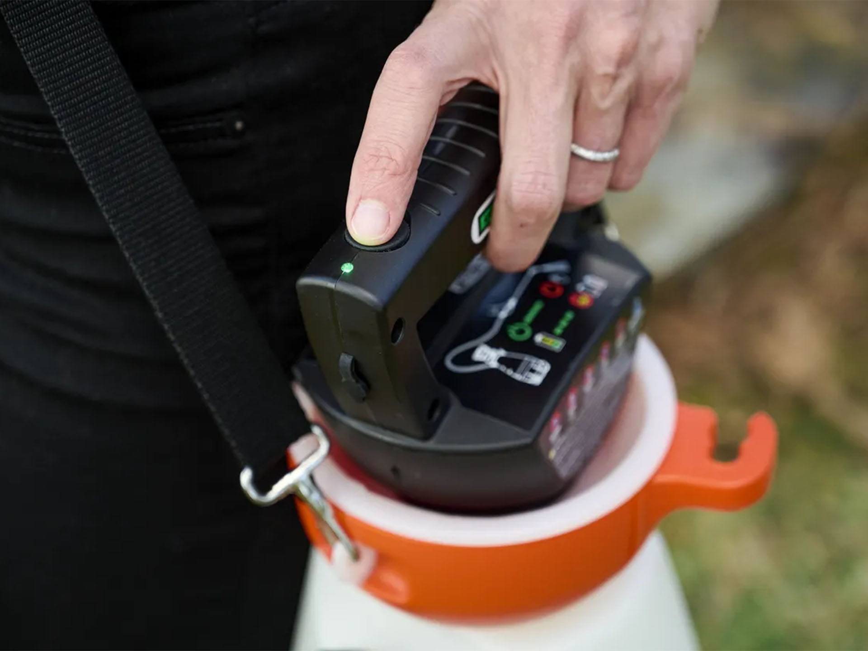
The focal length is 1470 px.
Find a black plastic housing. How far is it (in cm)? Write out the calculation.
Position in the image: (445, 353)
Endpoints: (465, 89), (476, 510)
Size in the image = sqrt((476 - 465)**2 + (510 - 89)**2) = 421 px
Actual size ~ 14.4 cm
Depth = focal length * actual size / size in the image = 1470 * 14.4 / 421 = 50.3 cm
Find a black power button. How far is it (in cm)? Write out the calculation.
Position in the image: (384, 246)
Endpoints: (347, 243), (409, 234)
Size in the image = sqrt((409 - 347)**2 + (243 - 234)**2) = 63 px
Actual size ~ 2.0 cm
Depth = focal length * actual size / size in the image = 1470 * 2.0 / 63 = 46.7 cm
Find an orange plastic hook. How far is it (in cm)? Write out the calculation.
Position in the image: (710, 473)
Endpoints: (650, 490), (777, 439)
Size in the image = sqrt((777 - 650)**2 + (490 - 439)**2) = 137 px
Actual size ~ 5.0 cm
Depth = focal length * actual size / size in the image = 1470 * 5.0 / 137 = 53.6 cm
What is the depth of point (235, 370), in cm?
49.4
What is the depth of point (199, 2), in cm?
48.7
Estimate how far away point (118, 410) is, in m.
0.56
